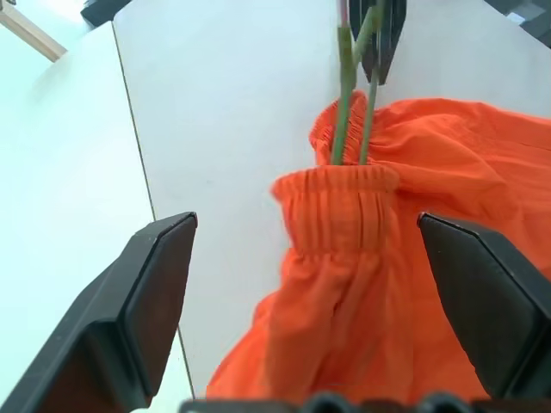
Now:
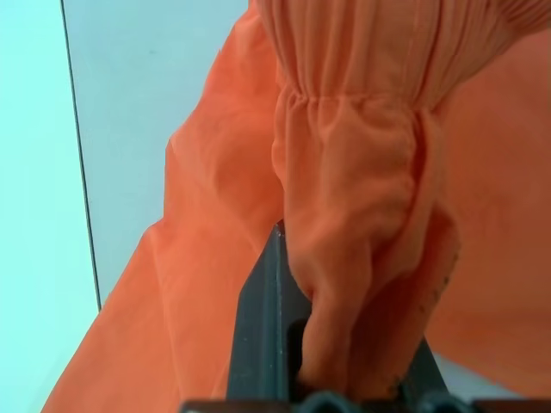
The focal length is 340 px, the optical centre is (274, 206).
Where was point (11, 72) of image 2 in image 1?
[91, 200]
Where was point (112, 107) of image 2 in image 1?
hidden
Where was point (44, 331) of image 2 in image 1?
out of view
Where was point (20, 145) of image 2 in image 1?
[100, 258]
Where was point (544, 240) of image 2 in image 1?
hidden
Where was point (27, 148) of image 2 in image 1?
[105, 260]
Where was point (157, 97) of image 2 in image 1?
[206, 214]
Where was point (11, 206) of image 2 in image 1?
hidden
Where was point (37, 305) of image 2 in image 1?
hidden
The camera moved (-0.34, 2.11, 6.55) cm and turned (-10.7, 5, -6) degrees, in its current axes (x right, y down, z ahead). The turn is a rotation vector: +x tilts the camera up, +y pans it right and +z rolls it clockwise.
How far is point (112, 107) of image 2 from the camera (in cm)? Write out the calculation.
Match in image 1: hidden, so can't triangulate
Estimated depth ~ 27.6 cm
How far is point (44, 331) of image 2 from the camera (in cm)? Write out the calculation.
Match in image 1: out of view, so can't triangulate
Estimated depth ~ 24.8 cm
